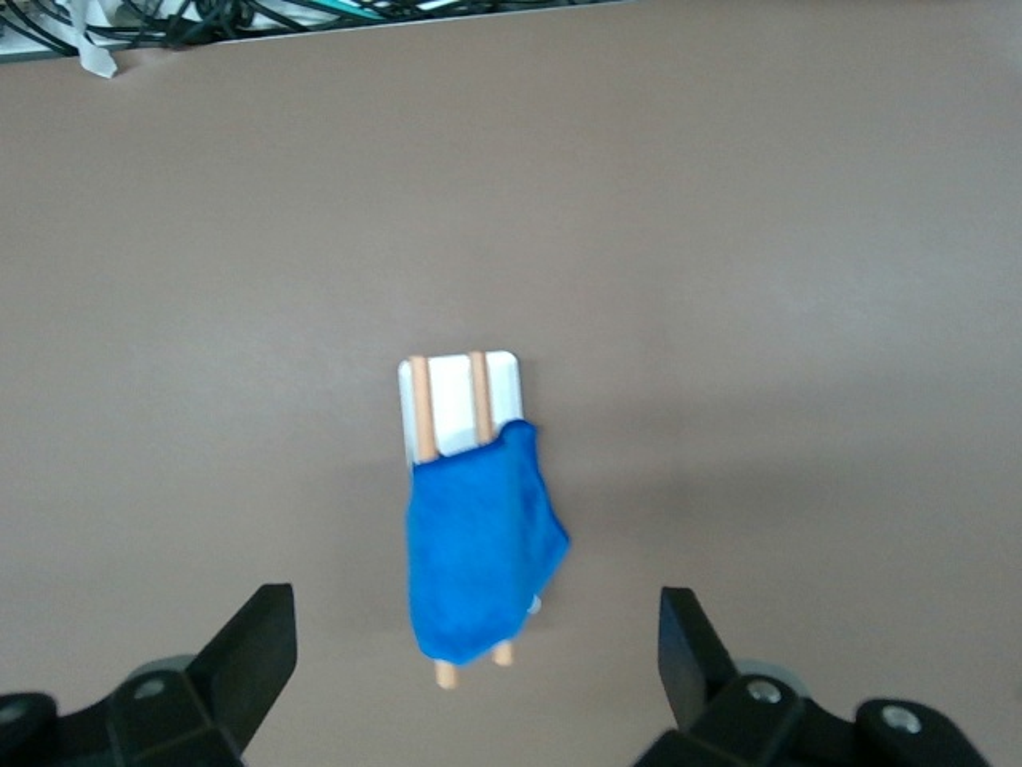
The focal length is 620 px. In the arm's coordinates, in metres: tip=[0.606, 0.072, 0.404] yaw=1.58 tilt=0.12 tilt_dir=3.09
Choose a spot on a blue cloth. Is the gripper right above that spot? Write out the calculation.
Blue cloth: at (487, 542)
Where the gripper would land: (501, 483)
Error right in the image ≈ -0.011 m
Error up in the image ≈ -0.043 m
Image right, in the arm's axes = (cos(yaw), sin(yaw)) = (cos(1.58), sin(1.58)) = (-0.009, 1.000)
Image up, in the arm's axes = (-sin(yaw), cos(yaw)) = (-1.000, -0.009)
Move = error right * image right + error up * image up = -0.011 * (-0.009, 1.000) + (-0.043) * (-1.000, -0.009) = (0.043, -0.011) m
Goal = tip + move = (0.606, 0.072) + (0.043, -0.011) = (0.649, 0.061) m
Distance to move = sqrt(0.043^2 + (-0.011)^2) = 0.044 m
Lined up (within 0.02 m)? 0.044 >= 0.02, so no
